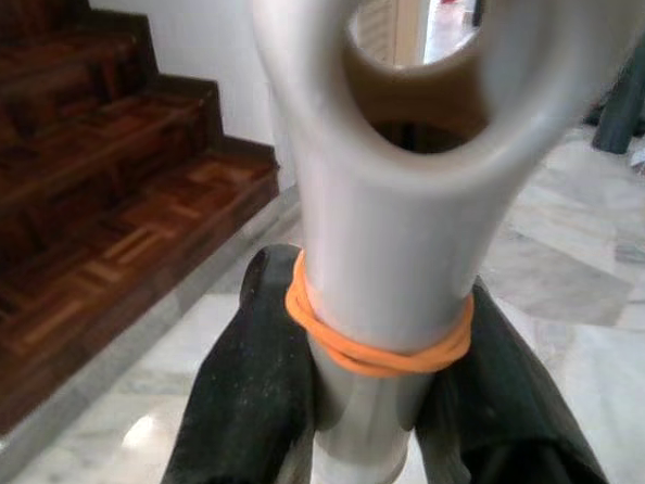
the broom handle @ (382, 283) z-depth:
74 millimeters
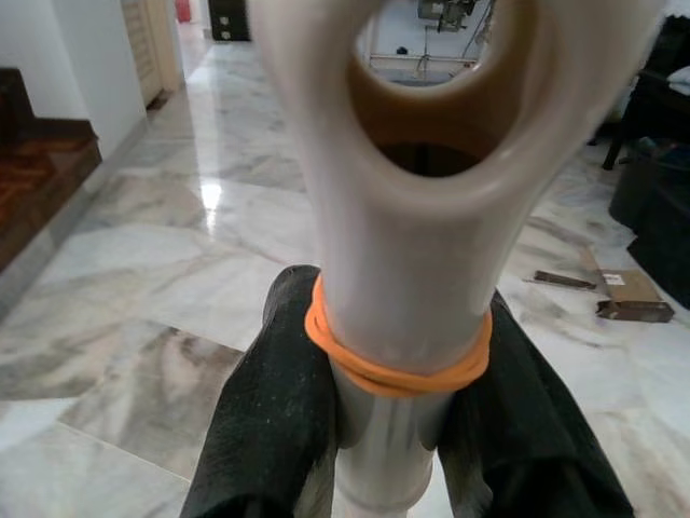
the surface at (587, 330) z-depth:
1167 millimeters
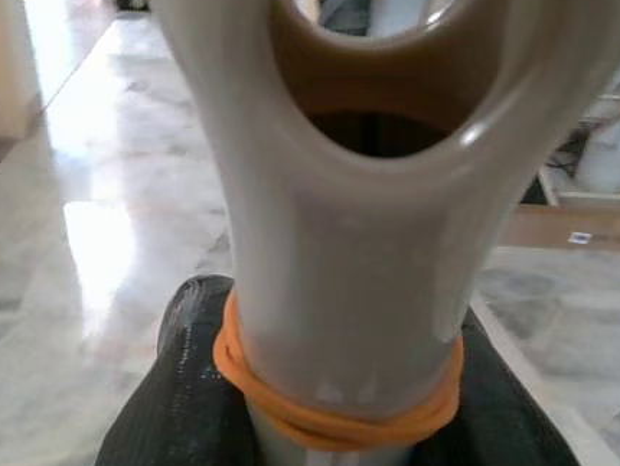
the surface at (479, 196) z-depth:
58 millimeters
